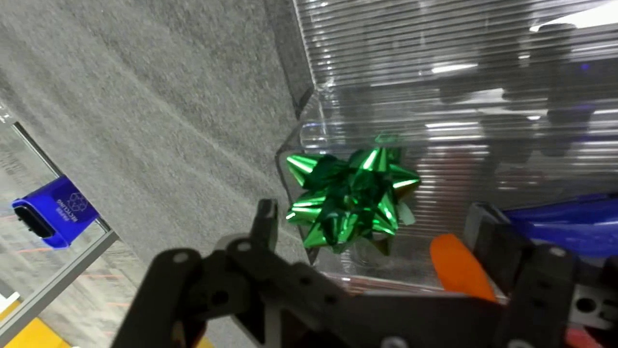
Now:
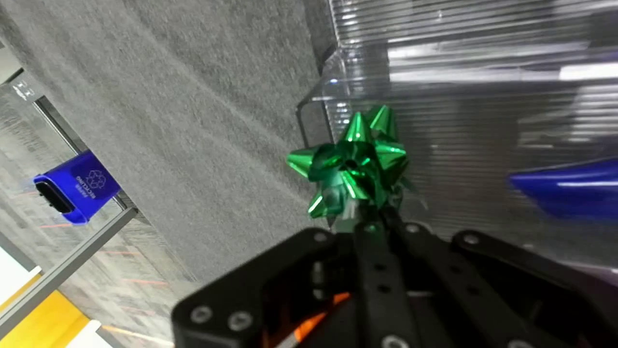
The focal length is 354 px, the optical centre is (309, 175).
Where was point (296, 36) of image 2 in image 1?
[275, 79]
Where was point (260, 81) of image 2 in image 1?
[242, 119]
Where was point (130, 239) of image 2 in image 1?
[113, 261]
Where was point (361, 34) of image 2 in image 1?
[336, 79]
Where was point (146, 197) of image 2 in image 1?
[129, 229]
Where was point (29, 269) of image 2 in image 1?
[6, 296]
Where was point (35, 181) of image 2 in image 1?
[14, 205]
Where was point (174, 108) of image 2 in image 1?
[157, 144]
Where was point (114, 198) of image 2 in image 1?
[96, 220]
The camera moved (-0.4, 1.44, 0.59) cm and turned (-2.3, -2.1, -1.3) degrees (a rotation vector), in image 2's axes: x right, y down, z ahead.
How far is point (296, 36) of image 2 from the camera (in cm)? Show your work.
In image 1: (275, 79)
Lens distortion: small
With the camera's turn undone = (275, 79) rotated by (2.3, 2.1, 1.3) degrees = (290, 63)
Shift in y = 63 − 36 = 27 px
Pixels from centre = 63 − 175 = -112 px
Depth = (focal length × move down − pixels from centre × move ahead) ÷ shift = (354 × 1.44 − (-112) × 0.59) ÷ 27 = (509.76 − (-66.08)) ÷ 27 = 575.84 ÷ 27 = 21.3 cm
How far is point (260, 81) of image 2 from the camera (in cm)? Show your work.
In image 1: (242, 119)
Lens distortion: small
With the camera's turn undone = (242, 119) rotated by (2.3, 2.1, 1.3) degrees = (256, 103)
Shift in y = 103 − 81 = 22 px
Pixels from centre = 103 − 175 = -72 px
Depth = (focal length × move down − pixels from centre × move ahead) ÷ shift = (354 × 1.44 − (-72) × 0.59) ÷ 22 = (509.76 − (-42.48)) ÷ 22 = 552.24 ÷ 22 = 25.1 cm
